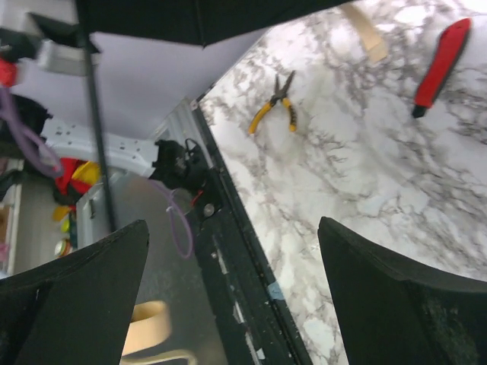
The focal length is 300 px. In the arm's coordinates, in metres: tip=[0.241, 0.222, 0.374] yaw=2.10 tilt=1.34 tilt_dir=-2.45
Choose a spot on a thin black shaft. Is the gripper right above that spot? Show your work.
Thin black shaft: pixel (92, 83)
Spot straight below the gripper: (388, 280)
Offset right in the image ≈ -0.076 m
Offset up in the image ≈ 0.094 m
Image right, in the arm's axes = (cos(yaw), sin(yaw)) = (cos(2.10), sin(2.10)) = (-0.505, 0.863)
Image up, in the arm's axes = (-sin(yaw), cos(yaw)) = (-0.863, -0.505)
Move = offset right * image right + offset up * image up = -0.076 * (-0.505, 0.863) + 0.094 * (-0.863, -0.505) = (-0.043, -0.113) m
New position = tip + move = (0.241, 0.222) + (-0.043, -0.113) = (0.198, 0.109) m
Length of the move = sqrt((-0.043)^2 + (-0.113)^2) = 0.121 m
Lined up (within 0.02 m)? 0.121 >= 0.02, so no
